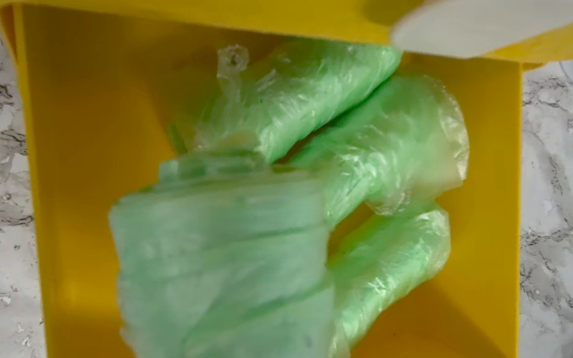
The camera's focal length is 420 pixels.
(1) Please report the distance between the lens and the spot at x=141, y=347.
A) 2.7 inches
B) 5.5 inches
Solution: A
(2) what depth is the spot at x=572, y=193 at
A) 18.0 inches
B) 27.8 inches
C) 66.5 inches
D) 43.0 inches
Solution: A
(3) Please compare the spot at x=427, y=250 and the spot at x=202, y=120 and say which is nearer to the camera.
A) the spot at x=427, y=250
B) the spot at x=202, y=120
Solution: B
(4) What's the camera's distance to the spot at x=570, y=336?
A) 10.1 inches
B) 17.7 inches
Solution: B
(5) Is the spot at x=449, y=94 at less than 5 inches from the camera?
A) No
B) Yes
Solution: A
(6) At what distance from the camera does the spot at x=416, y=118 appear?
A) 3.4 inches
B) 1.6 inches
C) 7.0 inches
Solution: C
